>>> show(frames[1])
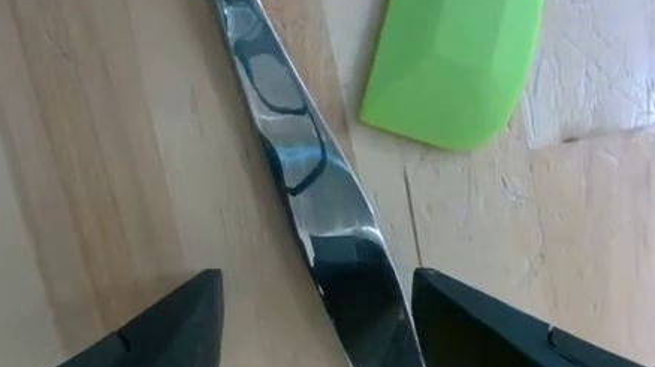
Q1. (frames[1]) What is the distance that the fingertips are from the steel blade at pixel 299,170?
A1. 3 cm

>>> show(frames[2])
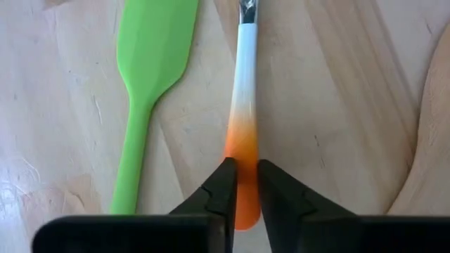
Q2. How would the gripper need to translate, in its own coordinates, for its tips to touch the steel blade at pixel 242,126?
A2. Left by 0 cm / up by 2 cm / back by 0 cm

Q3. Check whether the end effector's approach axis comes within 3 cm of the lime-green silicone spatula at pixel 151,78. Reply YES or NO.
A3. NO

